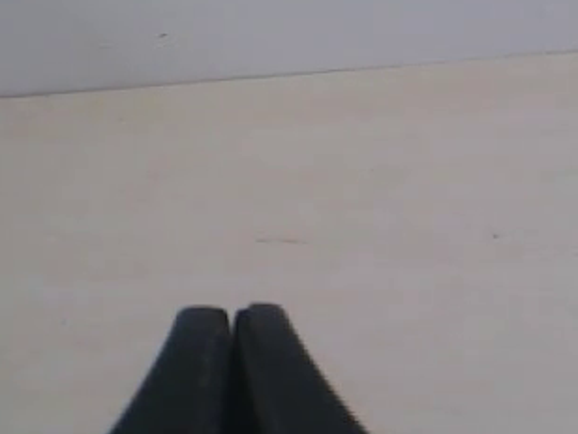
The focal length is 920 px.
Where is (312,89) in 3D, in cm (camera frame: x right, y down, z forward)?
(1.6, -8.6, 62.3)

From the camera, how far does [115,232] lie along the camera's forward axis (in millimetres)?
560

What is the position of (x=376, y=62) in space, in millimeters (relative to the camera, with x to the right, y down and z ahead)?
(59, -104, 626)

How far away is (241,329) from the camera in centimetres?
11.0

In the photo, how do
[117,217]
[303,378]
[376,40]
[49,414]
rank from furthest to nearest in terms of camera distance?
[376,40]
[117,217]
[49,414]
[303,378]

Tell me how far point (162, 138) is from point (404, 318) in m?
0.207

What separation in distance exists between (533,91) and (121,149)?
269mm

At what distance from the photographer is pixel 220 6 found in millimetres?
586

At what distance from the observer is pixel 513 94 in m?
0.599

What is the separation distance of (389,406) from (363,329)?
0.146 feet

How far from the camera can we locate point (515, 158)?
0.566 metres

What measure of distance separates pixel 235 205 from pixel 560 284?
0.188 m

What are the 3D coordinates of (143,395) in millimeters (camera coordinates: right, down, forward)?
(-15, 18, 95)

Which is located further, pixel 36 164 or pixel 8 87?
pixel 8 87

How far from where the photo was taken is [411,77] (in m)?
0.619

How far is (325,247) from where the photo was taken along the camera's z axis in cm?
53.7

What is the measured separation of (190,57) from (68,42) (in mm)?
84

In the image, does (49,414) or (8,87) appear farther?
(8,87)

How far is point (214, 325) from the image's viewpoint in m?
0.111

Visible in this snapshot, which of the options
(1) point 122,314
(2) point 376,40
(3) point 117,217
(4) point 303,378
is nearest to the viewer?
(4) point 303,378

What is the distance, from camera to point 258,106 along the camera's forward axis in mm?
617

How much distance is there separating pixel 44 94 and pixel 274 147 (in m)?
0.180

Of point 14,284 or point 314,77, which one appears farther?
point 314,77
